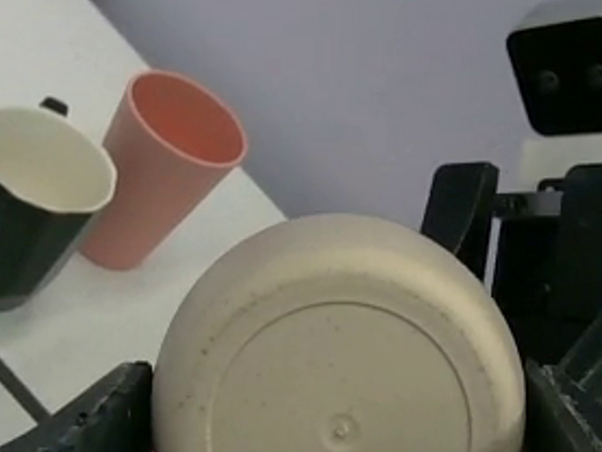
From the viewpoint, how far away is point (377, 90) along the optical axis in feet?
2.576

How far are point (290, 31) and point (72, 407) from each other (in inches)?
28.41

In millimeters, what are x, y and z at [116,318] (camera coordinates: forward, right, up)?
(595, -126, -64)

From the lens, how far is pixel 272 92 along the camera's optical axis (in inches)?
33.16

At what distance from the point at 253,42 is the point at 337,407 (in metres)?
0.744

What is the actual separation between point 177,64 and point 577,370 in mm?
751

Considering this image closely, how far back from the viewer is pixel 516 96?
2.362 feet

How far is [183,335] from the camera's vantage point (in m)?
0.130

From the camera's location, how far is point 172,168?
553mm

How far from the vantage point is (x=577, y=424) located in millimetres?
109

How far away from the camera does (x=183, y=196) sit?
57.6cm

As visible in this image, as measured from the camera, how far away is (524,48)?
27.6cm

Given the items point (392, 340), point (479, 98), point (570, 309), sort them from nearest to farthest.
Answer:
point (392, 340) < point (570, 309) < point (479, 98)

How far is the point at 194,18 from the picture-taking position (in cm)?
86.7

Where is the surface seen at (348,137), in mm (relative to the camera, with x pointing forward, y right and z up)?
(810, 47, 82)

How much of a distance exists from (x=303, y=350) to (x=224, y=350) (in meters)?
0.012

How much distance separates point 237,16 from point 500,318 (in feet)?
2.455

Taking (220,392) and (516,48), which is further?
(516,48)

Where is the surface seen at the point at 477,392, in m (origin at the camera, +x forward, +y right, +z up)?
(0.124, 0.027, -0.025)

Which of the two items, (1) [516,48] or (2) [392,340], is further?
(1) [516,48]

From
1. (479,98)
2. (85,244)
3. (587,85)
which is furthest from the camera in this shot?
(479,98)

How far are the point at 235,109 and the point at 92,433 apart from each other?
0.766 meters
